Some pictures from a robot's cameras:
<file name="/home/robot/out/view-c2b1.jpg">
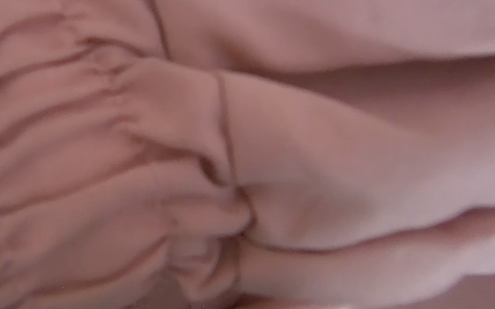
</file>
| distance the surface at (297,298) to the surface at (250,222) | 21 mm |
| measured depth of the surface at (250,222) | 86 mm |
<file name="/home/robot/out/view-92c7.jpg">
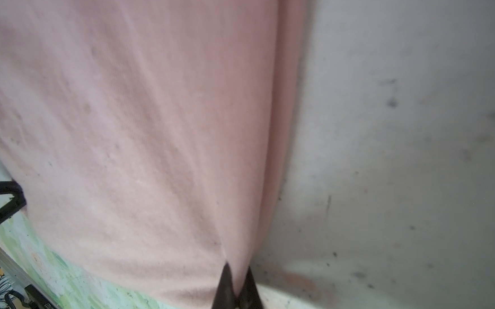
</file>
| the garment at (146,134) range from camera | 74 mm |
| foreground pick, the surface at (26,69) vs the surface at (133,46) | the surface at (133,46) |
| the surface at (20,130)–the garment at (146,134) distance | 128 mm |
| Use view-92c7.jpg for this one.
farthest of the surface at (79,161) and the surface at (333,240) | the surface at (79,161) |
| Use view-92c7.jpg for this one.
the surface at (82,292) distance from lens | 218 mm |
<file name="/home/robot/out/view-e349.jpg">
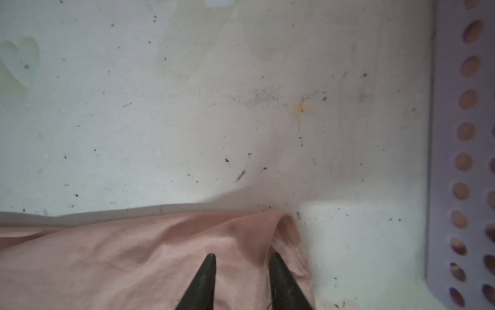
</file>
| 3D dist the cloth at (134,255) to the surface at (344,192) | 163 mm |
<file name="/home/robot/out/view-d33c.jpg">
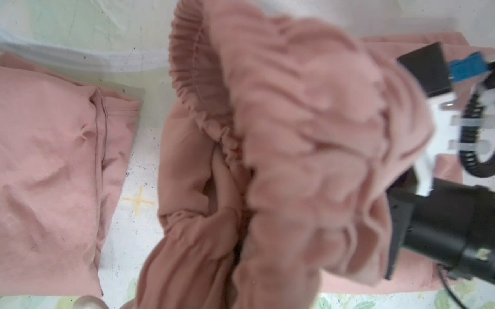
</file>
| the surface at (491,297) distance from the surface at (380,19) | 442 mm |
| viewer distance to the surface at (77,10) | 228 mm |
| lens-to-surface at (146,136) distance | 260 mm |
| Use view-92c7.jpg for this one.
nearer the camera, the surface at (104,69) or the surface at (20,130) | the surface at (104,69) |
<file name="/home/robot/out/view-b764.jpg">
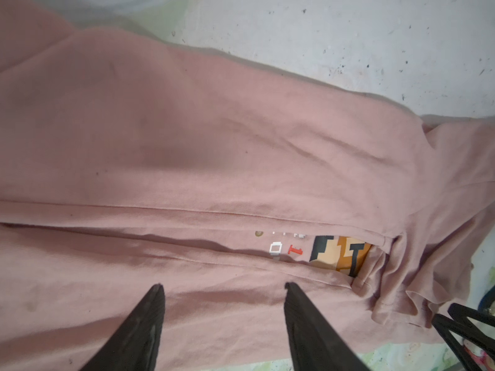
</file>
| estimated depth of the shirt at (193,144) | 145 mm |
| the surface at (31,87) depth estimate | 102 mm |
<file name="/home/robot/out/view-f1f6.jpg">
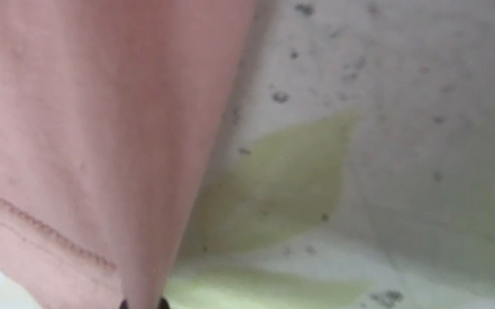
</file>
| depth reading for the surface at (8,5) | 57 mm |
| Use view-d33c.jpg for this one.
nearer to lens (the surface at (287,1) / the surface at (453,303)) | the surface at (287,1) |
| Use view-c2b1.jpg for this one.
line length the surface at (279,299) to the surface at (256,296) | 6 mm |
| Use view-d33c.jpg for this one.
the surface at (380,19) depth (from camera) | 315 mm |
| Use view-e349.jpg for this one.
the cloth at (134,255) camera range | 135 mm |
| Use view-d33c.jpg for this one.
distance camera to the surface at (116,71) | 244 mm |
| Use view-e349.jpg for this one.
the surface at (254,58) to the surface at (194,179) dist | 88 mm |
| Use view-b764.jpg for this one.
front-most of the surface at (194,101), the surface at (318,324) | the surface at (318,324) |
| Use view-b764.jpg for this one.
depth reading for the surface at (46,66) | 103 mm |
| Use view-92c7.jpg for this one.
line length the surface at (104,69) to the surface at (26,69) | 67 mm |
